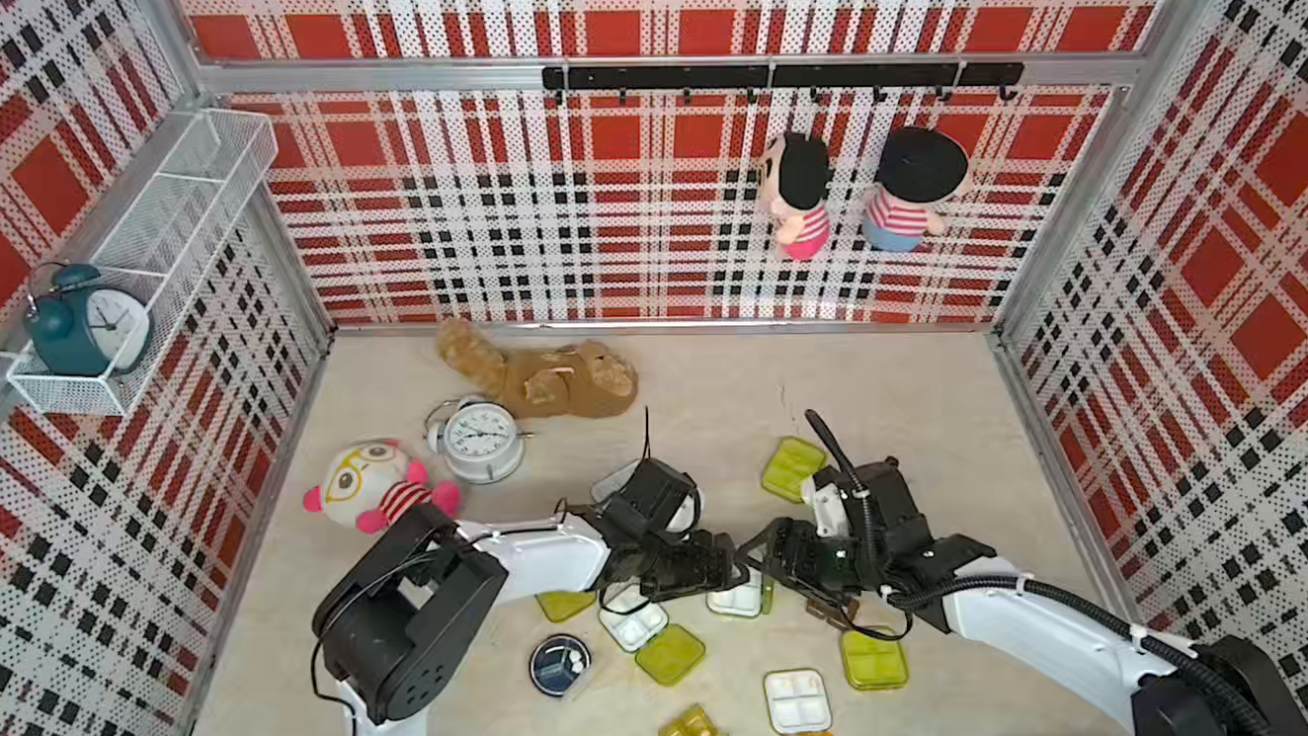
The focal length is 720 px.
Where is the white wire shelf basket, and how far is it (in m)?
(163, 247), 0.810 m
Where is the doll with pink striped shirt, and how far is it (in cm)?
(797, 174), 97.1 cm
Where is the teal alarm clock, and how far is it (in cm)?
(112, 328), 66.0 cm
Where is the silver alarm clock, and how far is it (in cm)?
(479, 440), 104.7 cm
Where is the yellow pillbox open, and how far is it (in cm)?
(801, 714), 83.5 cm
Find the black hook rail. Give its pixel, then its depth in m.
(942, 76), 0.899 m
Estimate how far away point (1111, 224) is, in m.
1.013
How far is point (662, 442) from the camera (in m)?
1.093
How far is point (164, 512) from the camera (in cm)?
87.1
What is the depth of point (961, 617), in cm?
60.1
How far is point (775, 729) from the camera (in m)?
0.820
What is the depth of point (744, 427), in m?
1.112
